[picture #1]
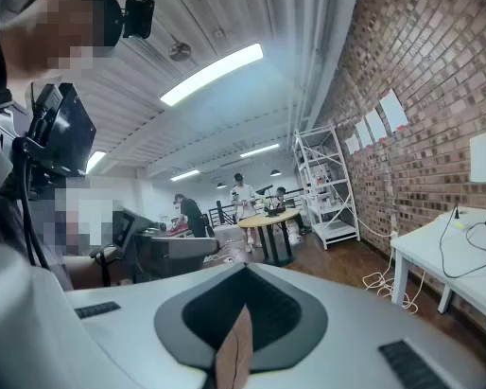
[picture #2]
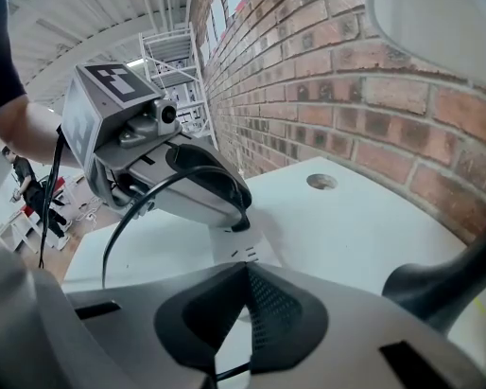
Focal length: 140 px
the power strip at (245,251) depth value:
13 centimeters.
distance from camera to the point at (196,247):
17 centimeters.
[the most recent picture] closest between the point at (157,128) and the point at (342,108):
The point at (157,128).
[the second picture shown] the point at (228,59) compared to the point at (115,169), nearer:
The point at (115,169).
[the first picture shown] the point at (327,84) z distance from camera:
154 centimeters.
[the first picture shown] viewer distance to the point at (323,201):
209 centimeters.
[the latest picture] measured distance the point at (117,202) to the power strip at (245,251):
13 centimeters.
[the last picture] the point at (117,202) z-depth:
10 centimeters.
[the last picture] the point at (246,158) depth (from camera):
91 centimeters.
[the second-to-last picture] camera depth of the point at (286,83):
215 centimeters.
